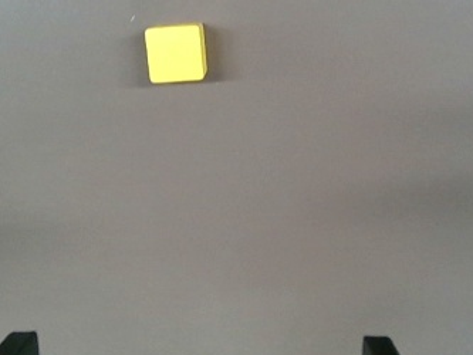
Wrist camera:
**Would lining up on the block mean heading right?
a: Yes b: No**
b

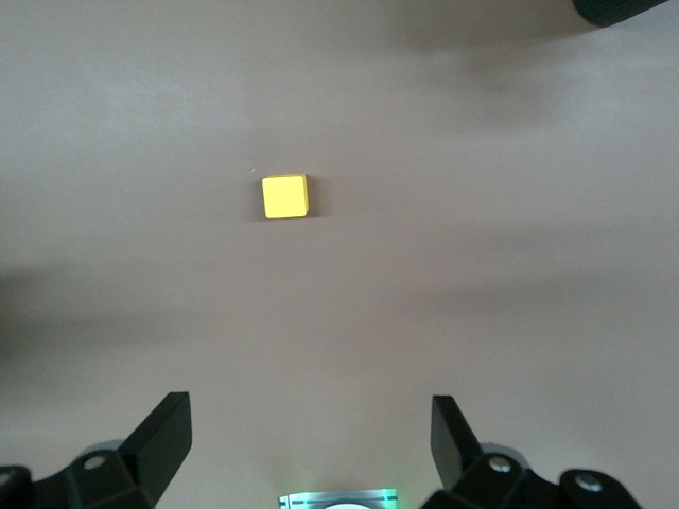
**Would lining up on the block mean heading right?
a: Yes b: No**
b

